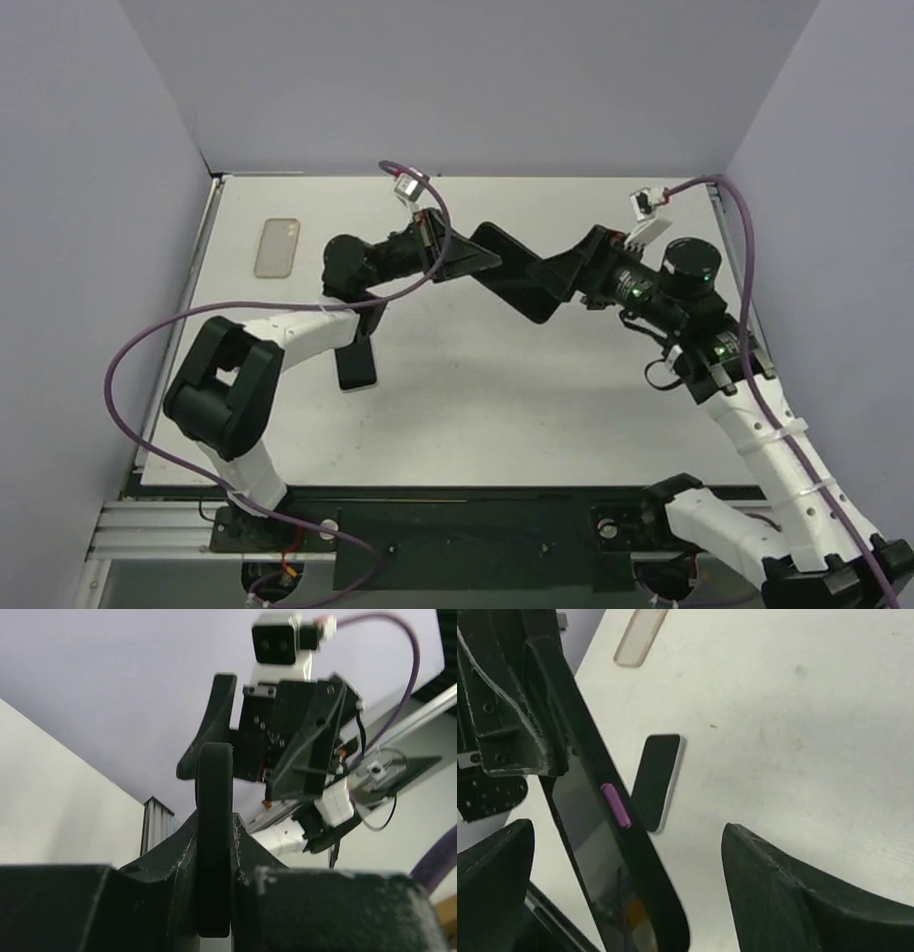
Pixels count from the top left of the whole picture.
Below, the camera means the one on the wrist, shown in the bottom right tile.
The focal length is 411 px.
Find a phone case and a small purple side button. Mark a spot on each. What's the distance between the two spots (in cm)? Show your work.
Phone case: pixel (613, 864), depth ≈ 13.8 cm
Small purple side button: pixel (616, 805), depth ≈ 13.5 cm
Difference across the image ≈ 2.0 cm
Depth difference = 13.8 − 13.5 = 0.3 cm
Distance = √(difference across the image² + depth difference²) = √(2.0² + 0.3²) = 2.0 cm
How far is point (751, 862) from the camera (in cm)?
11.0
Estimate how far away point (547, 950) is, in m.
0.612
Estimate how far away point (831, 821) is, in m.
0.410
